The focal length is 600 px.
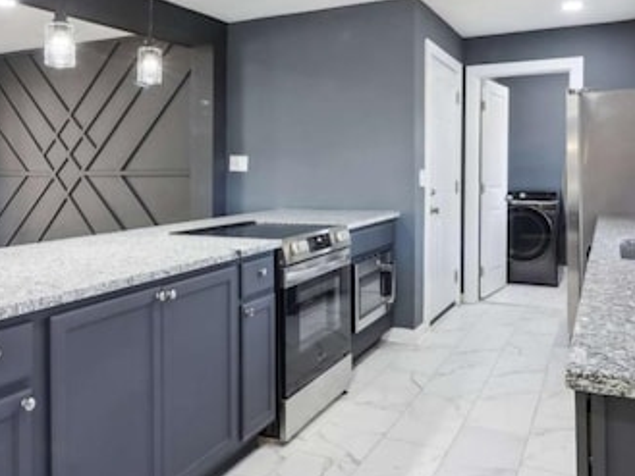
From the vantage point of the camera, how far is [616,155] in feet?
12.3

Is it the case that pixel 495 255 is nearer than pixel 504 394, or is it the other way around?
pixel 504 394

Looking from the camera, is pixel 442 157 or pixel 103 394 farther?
pixel 442 157

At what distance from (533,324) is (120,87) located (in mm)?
3980

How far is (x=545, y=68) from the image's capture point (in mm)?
4824

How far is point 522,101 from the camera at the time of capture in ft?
22.6

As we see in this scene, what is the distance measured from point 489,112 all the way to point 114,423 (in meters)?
4.50

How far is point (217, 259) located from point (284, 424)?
3.04 feet

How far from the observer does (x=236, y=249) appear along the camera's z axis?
2.37m

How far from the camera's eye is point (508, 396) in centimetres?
326

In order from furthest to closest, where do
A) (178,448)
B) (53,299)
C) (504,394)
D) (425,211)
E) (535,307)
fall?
(535,307) → (425,211) → (504,394) → (178,448) → (53,299)

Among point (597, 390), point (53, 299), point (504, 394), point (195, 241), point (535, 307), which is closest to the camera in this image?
point (597, 390)

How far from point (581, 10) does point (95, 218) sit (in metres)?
4.41

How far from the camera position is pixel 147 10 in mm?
3768

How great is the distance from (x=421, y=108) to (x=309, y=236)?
1.64 meters

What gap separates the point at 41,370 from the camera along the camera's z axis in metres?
1.57

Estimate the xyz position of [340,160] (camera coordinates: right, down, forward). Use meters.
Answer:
(0.16, -0.56, 4.20)

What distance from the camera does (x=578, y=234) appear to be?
12.7 ft

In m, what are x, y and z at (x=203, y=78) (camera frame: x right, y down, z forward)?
(-0.87, -1.22, 4.40)

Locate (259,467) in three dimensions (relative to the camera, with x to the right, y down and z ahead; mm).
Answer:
(-244, 939, 2541)

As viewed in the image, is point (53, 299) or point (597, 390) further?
point (53, 299)

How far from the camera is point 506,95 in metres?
5.86

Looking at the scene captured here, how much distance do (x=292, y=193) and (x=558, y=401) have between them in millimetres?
2189
